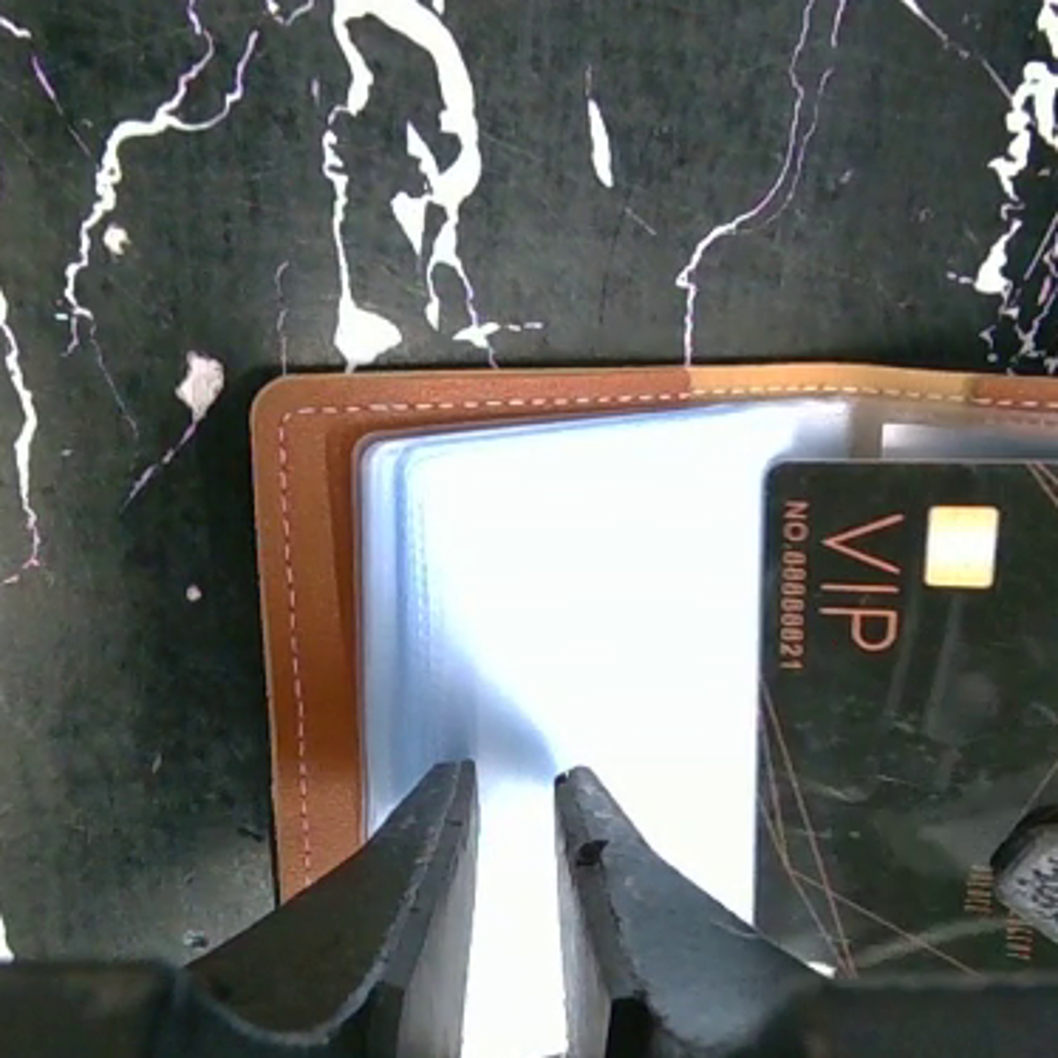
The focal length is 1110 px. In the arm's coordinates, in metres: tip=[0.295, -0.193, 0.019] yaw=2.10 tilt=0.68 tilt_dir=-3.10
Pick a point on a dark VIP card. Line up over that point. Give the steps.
Dark VIP card: at (968, 623)
Spot straight below the gripper: (499, 780)
Error right in the picture ~ 0.062 m
Error up in the picture ~ 0.021 m
Picture right, in the arm's axes = (cos(yaw), sin(yaw)) = (cos(2.10), sin(2.10)) = (-0.505, 0.863)
Picture up, in the arm's axes = (-sin(yaw), cos(yaw)) = (-0.863, -0.505)
Move = error right * picture right + error up * picture up = 0.062 * (-0.505, 0.863) + 0.021 * (-0.863, -0.505) = (-0.049, 0.043) m
New position = tip + move = (0.295, -0.193) + (-0.049, 0.043) = (0.246, -0.150) m
Length of the move = sqrt((-0.049)**2 + 0.043**2) = 0.065 m
Already lined up (within 0.02 m)? 0.065 >= 0.02, so no
